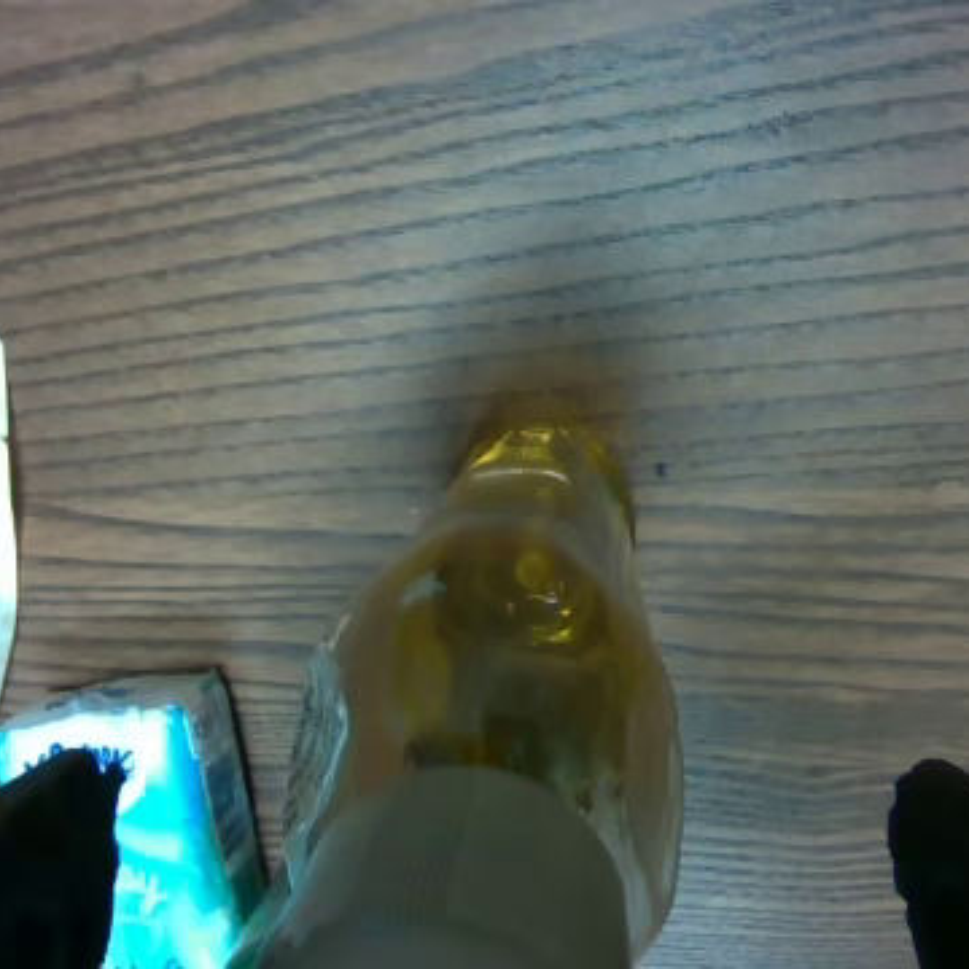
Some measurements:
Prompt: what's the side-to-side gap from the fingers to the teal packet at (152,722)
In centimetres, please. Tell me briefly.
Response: From here, 8.9 cm to the left.

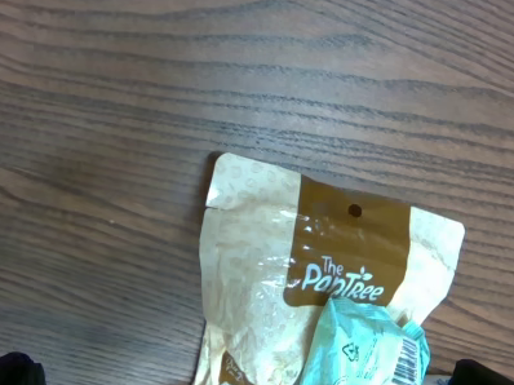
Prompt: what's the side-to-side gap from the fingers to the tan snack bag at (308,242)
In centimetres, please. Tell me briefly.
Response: From here, 3.2 cm to the right.

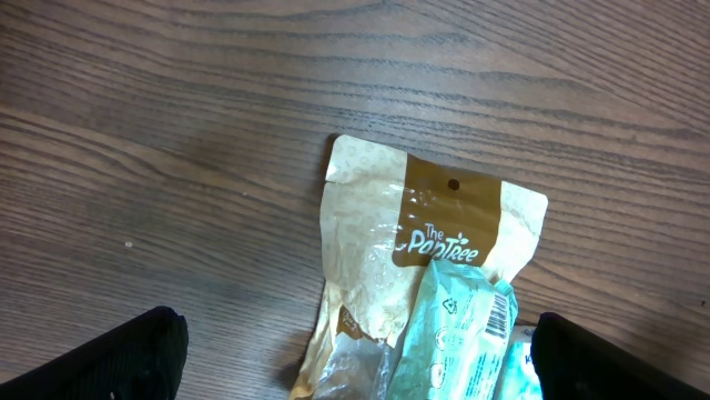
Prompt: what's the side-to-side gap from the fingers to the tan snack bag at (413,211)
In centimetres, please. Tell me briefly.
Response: From here, 3.2 cm to the right.

